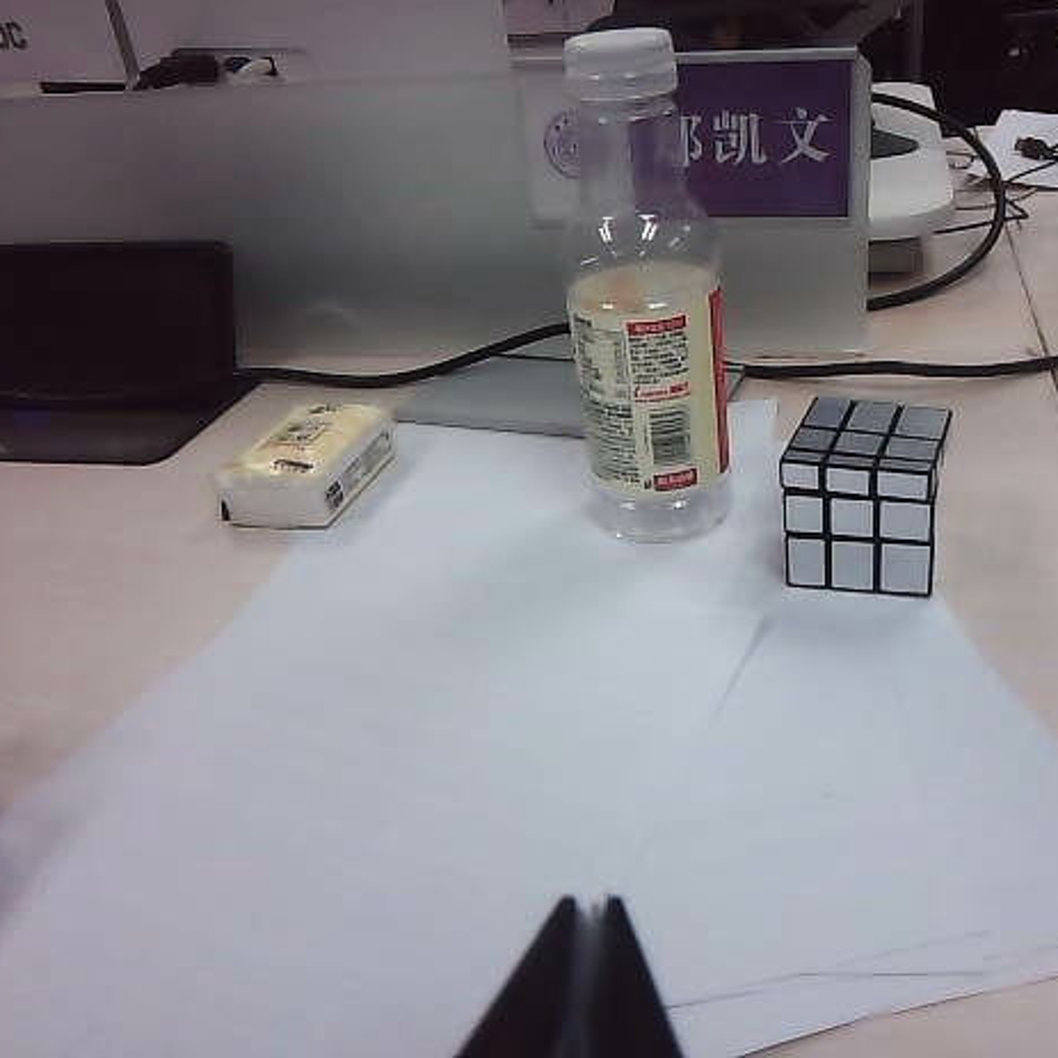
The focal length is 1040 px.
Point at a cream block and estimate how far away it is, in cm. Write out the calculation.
Location: (309, 462)
Edge pixels: (227, 466), (382, 466)
Span in the image = 382 - 227 = 155 px
Real span ≈ 7.1 cm
Depth = focal length · real span / span in the image = 1040 · 7.1 / 155 = 47.6 cm
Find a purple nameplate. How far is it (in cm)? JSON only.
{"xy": [768, 135], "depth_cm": 55.3}
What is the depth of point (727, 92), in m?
0.544
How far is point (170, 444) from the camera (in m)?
0.576
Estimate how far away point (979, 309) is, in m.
0.670
